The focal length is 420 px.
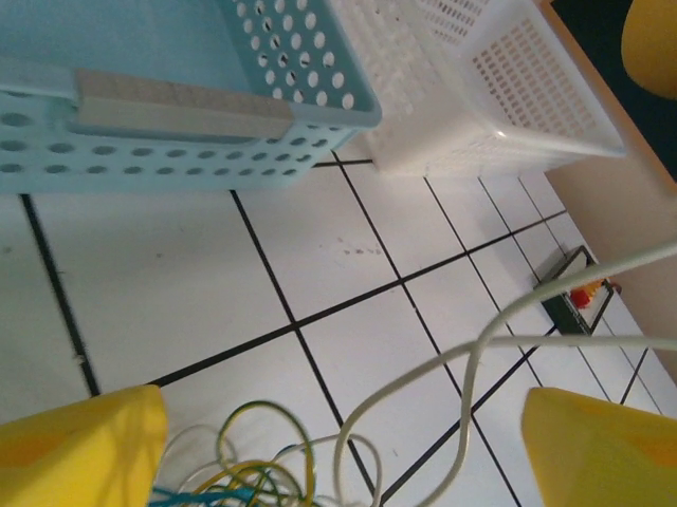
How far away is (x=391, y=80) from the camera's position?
0.292m

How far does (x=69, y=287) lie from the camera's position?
0.172 metres

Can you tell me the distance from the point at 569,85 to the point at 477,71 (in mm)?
116

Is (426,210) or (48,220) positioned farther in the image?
(426,210)

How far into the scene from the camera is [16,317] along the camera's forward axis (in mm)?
157

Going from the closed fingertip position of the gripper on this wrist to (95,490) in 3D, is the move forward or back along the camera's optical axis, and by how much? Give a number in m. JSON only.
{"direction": "back", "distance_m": 0.025}

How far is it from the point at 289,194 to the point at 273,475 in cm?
16.2

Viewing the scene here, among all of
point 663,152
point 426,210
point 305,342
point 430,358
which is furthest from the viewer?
point 663,152

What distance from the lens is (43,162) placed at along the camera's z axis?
0.159m

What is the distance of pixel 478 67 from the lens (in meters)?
0.550

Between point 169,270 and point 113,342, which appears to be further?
point 169,270

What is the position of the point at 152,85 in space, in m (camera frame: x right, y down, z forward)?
(-0.061, -0.056, 0.137)

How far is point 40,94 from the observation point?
0.381 feet

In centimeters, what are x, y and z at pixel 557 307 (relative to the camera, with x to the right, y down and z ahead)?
(21.5, 5.1, 40.3)

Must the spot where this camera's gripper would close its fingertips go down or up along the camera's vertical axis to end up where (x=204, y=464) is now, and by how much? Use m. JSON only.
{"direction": "down", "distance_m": 0.053}

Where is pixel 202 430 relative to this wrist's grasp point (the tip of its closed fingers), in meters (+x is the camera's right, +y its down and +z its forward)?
(-0.059, 0.041, 0.085)

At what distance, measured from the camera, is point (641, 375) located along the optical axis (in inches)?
18.83

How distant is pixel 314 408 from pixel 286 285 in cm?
6.8

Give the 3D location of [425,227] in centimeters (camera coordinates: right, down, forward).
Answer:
(7.4, -2.3, 34.8)

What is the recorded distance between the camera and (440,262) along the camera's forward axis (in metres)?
0.338

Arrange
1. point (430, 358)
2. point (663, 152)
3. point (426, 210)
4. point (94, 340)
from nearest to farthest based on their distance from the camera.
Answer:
point (94, 340)
point (430, 358)
point (426, 210)
point (663, 152)

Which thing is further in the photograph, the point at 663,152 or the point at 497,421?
the point at 663,152

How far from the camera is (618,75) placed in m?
0.561

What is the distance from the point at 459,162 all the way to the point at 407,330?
0.496ft

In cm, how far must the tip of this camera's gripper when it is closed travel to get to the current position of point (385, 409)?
16.0

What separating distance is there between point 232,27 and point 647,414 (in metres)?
0.319

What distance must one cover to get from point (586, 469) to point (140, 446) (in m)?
0.083
